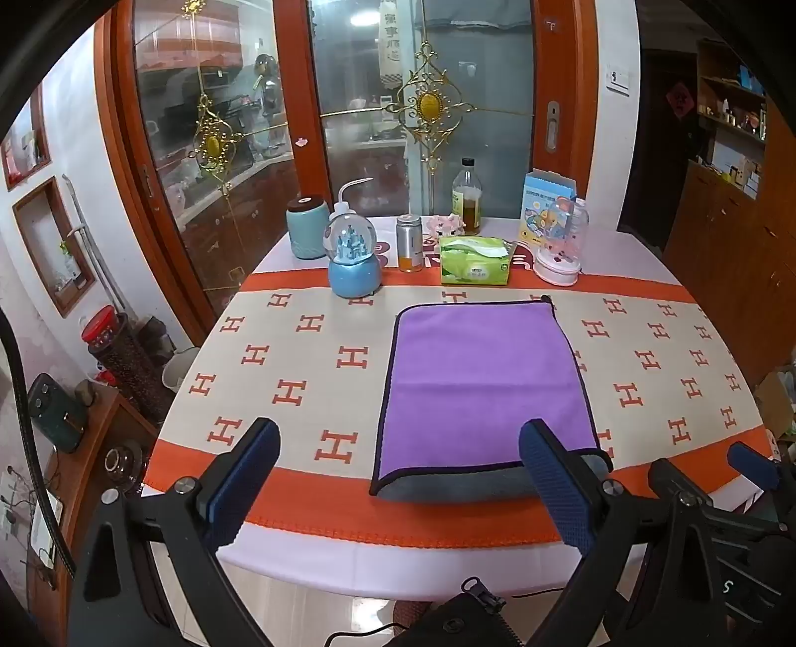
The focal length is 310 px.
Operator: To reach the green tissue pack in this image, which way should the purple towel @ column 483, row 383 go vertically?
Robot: up
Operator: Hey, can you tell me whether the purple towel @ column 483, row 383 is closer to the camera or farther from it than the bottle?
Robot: closer
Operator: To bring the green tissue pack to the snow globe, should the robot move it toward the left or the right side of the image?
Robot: left
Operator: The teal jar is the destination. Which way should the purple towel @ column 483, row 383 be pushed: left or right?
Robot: left
